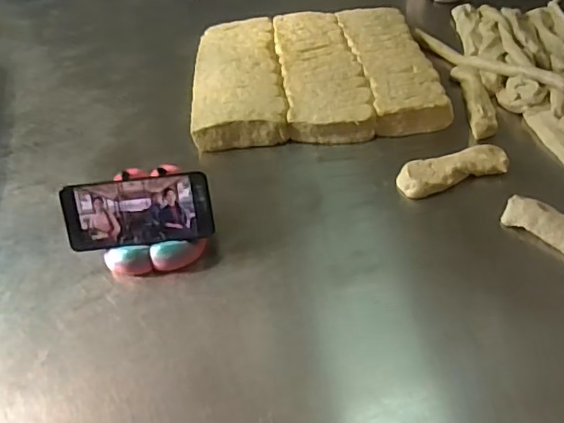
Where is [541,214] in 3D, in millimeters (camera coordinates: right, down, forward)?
(300, 3, 584)

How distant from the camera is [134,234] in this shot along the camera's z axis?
628 mm

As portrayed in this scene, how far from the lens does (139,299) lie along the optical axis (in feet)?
2.023

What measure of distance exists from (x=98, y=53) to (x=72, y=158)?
27.1 cm

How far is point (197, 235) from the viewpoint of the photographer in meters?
0.626

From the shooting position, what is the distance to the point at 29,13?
1.089 m

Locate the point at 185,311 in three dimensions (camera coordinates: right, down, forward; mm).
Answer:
(-101, 106, 597)

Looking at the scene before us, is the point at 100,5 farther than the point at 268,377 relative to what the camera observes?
Yes

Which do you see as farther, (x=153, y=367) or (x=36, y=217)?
(x=36, y=217)

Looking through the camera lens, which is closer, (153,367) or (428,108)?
(153,367)

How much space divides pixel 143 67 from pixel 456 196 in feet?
1.889

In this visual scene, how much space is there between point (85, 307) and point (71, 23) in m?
0.665

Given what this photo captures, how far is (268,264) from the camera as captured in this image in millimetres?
619

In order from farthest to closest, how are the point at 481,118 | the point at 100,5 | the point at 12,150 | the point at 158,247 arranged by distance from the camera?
the point at 100,5 > the point at 12,150 > the point at 481,118 > the point at 158,247

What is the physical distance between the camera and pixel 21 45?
102.5 cm

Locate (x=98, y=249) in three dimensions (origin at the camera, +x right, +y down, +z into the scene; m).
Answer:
(-0.205, 0.041, 0.639)

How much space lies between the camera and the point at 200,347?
1.852ft

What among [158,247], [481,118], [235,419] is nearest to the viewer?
[235,419]

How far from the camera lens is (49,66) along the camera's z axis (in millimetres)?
968

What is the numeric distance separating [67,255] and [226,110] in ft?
0.891

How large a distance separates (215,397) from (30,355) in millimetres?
203

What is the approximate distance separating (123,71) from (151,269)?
441 mm

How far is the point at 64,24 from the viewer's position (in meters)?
1.054
